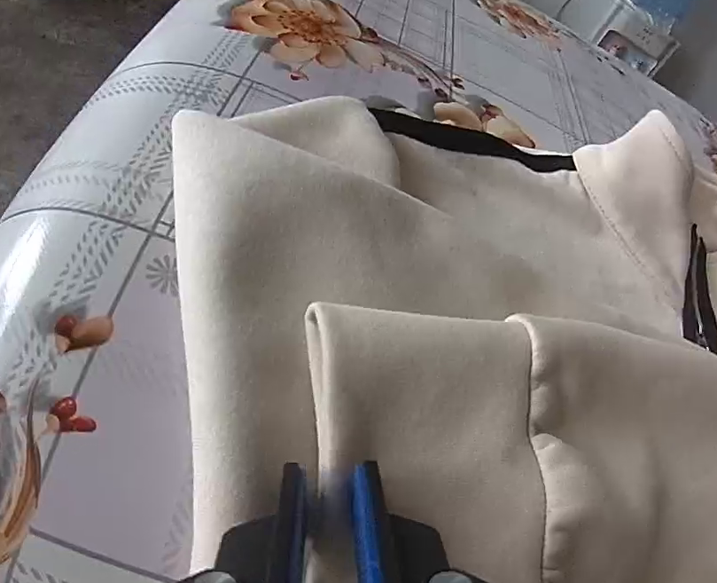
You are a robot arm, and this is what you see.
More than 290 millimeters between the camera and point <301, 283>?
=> Nope
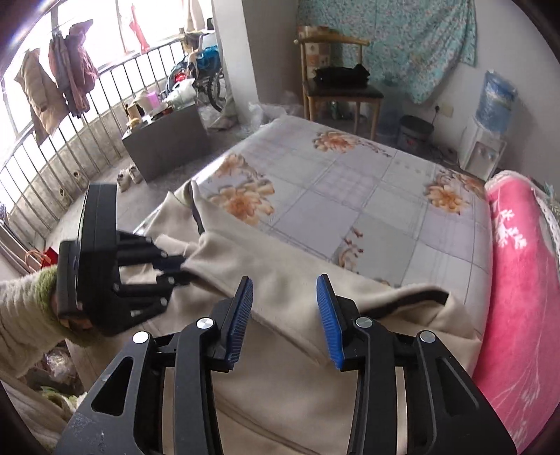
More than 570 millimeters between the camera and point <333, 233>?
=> Nope
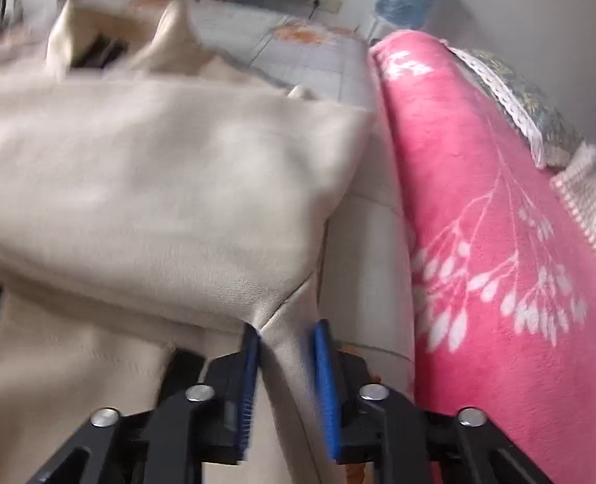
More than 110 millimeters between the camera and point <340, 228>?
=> Yep
